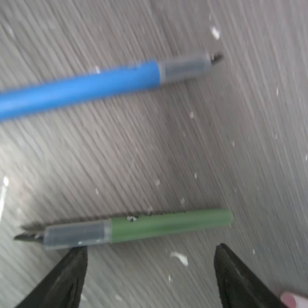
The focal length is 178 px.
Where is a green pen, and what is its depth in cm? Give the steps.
Position in the image: (156, 227)
Edge pixels: (22, 241), (233, 215)
Apparent size = sqrt((233 - 22)^2 + (241 - 215)^2) = 213 px
Physical size: about 12.4 cm
Depth = focal length * physical size / apparent size = 178 * 12.4 / 213 = 10.4 cm
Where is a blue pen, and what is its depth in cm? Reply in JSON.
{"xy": [74, 88], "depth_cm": 7.9}
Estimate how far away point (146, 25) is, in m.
0.093
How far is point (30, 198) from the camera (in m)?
0.086
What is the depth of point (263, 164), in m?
0.132
